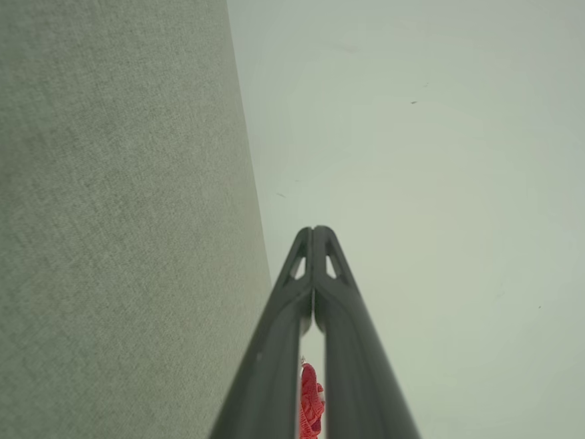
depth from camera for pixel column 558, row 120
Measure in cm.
35.1 centimeters
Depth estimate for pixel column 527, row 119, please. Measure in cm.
36.6 centimeters
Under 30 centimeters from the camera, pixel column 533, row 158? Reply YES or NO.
NO
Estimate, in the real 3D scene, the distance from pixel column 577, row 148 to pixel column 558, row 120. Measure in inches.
1.6 inches
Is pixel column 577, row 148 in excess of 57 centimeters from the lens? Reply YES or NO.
NO
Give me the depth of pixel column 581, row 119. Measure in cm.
34.1 centimeters
